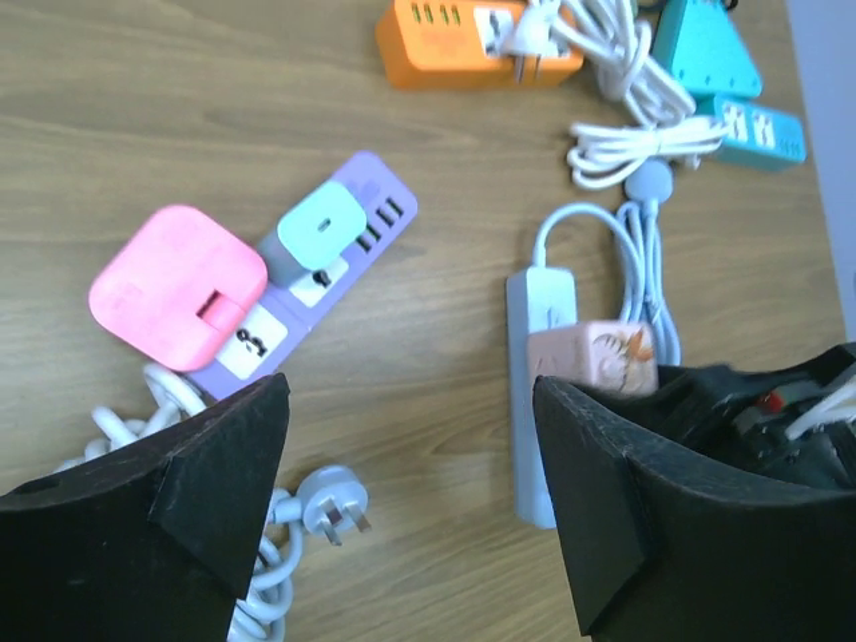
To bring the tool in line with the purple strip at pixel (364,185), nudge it left.
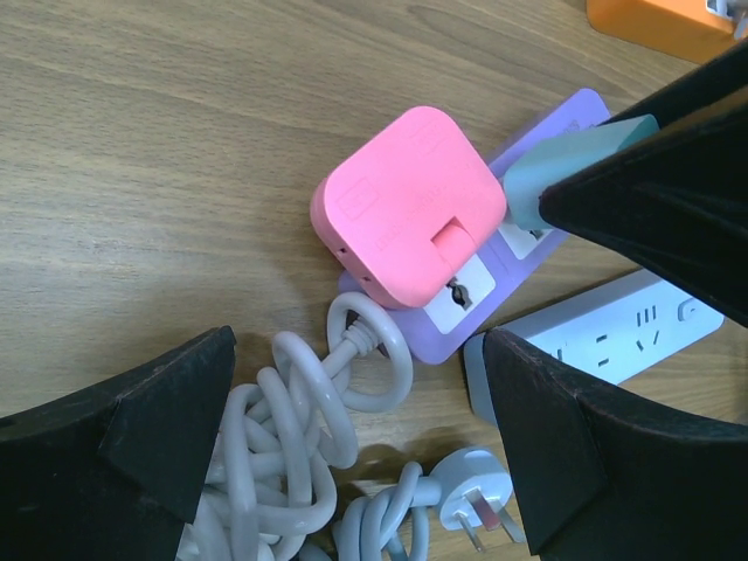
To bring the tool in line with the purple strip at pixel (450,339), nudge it right.
